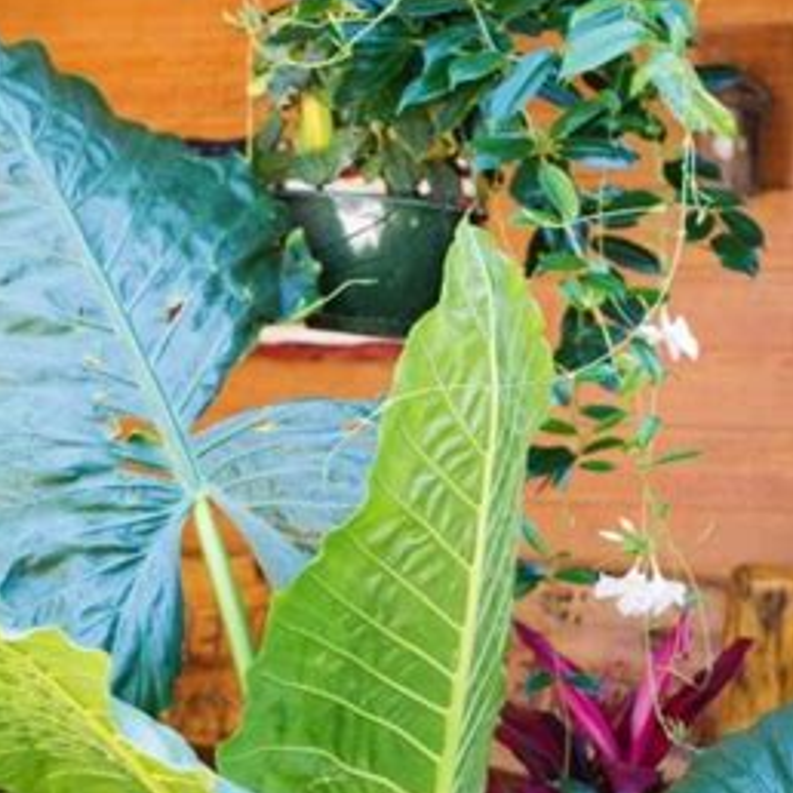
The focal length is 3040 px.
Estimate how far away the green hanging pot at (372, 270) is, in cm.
332.6
